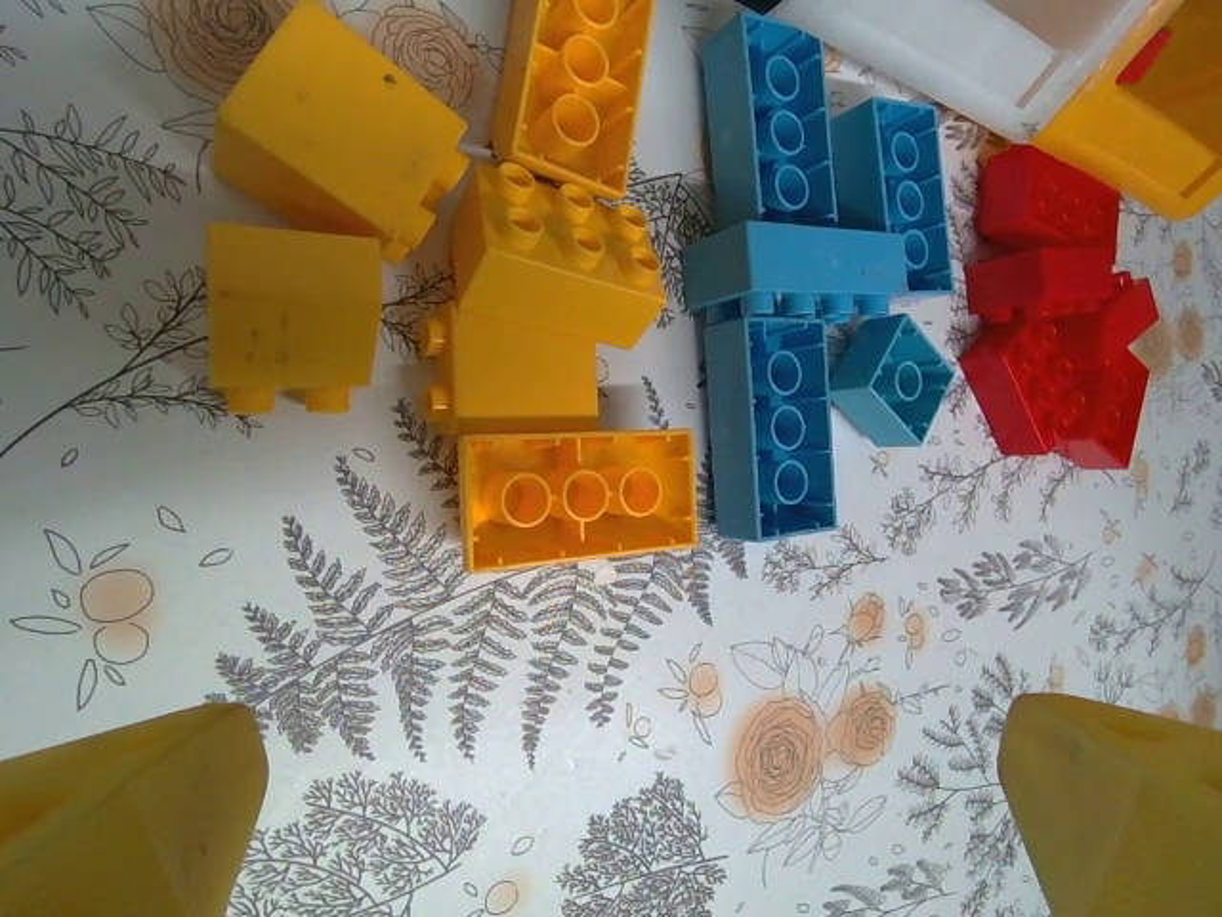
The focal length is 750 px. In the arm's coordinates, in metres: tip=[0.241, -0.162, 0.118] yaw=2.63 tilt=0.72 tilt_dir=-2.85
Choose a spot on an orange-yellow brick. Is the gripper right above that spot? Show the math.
Orange-yellow brick: pixel (548, 258)
Spot straight below the gripper: (409, 617)
Gap right in the picture ≈ 0.022 m
Gap up in the picture ≈ 0.083 m
Picture right, in the arm's axes = (cos(yaw), sin(yaw)) = (cos(2.63), sin(2.63)) = (-0.872, 0.490)
Picture up, in the arm's axes = (-sin(yaw), cos(yaw)) = (-0.490, -0.872)
Move = gap right × picture right + gap up × picture up = 0.022 × (-0.872, 0.490) + 0.083 × (-0.490, -0.872) = (-0.060, -0.062) m
New position = tip + move = (0.241, -0.162) + (-0.060, -0.062) = (0.181, -0.224) m
Length of the move = √((-0.060)² + (-0.062)²) = 0.086 m
Lined up (within 0.02 m)? 0.086 ≥ 0.02, so no
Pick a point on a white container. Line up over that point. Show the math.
White container: pixel (1003, 62)
Spot straight below the gripper: (409, 617)
Gap right in the picture ≈ 0.183 m
Gap up in the picture ≈ 0.172 m
Picture right, in the arm's axes = (cos(yaw), sin(yaw)) = (cos(2.63), sin(2.63)) = (-0.872, 0.490)
Picture up, in the arm's axes = (-sin(yaw), cos(yaw)) = (-0.490, -0.872)
Move = gap right × picture right + gap up × picture up = 0.183 × (-0.872, 0.490) + 0.172 × (-0.490, -0.872) = (-0.244, -0.060) m
New position = tip + move = (0.241, -0.162) + (-0.244, -0.060) = (-0.003, -0.222) m
Length of the move = √((-0.244)² + (-0.060)²) = 0.251 m
Already lined up (within 0.02 m)? 0.251 ≥ 0.02, so no
